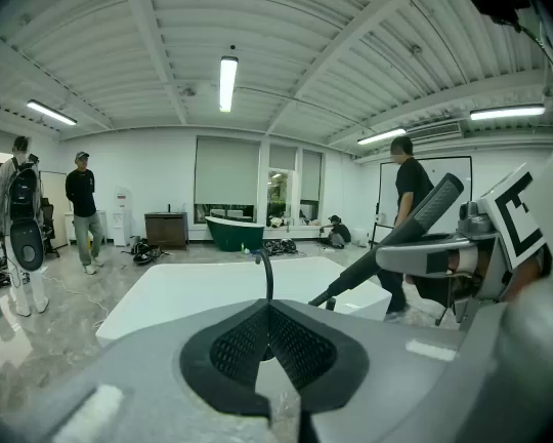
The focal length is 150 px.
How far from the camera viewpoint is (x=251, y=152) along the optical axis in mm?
3521

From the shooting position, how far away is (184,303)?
63.3 centimetres

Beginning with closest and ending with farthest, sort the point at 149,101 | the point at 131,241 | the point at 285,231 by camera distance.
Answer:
the point at 149,101 → the point at 131,241 → the point at 285,231

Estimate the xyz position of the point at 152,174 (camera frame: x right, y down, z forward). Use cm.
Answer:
(-265.4, -103.0, 268.6)

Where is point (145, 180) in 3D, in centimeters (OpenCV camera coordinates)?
(-278.7, -89.9, 264.6)

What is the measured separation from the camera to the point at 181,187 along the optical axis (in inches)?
117.33

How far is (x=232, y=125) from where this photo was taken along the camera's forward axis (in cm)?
297.0

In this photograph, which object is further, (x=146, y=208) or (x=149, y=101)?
(x=146, y=208)

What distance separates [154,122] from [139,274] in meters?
2.996

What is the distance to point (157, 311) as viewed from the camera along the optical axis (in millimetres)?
524

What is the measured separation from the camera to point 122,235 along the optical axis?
230.4 cm

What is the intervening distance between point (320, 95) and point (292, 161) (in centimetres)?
184.8

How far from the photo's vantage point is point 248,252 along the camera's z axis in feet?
9.511

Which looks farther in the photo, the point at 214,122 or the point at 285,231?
the point at 285,231

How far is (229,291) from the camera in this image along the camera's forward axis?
0.816m

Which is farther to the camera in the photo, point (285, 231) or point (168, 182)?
point (285, 231)

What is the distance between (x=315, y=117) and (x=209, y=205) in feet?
9.823

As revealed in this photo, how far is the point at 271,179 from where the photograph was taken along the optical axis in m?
3.789

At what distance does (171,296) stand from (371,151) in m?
5.490

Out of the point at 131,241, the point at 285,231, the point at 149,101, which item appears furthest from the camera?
the point at 285,231

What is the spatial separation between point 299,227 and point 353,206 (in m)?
2.006

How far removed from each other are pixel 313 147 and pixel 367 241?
2.929 metres

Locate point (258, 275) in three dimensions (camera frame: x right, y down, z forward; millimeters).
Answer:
(-123, 379, 1044)
